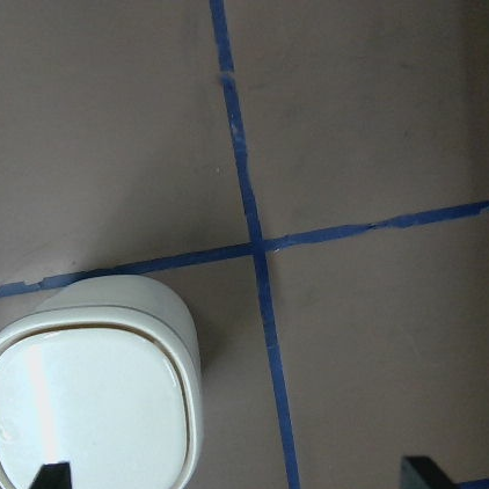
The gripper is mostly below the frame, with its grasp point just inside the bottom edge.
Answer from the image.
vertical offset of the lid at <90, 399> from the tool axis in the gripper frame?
2.7 cm down
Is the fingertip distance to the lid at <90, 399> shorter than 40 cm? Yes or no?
yes
